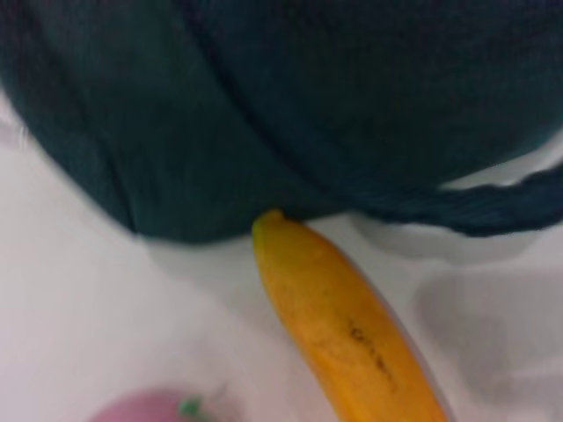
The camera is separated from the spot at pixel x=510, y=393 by two hundred thirty millimetres.
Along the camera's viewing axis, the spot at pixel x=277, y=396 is two hundred twenty-eight millimetres out.
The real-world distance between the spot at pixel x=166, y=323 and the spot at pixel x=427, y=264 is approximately one hundred twenty-three millimetres.
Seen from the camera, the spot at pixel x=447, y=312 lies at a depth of two hundred forty-two millimetres.
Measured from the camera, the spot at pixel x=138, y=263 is two hundred forty-nine millimetres away.
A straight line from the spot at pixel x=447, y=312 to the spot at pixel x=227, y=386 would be one hundred three millimetres long.
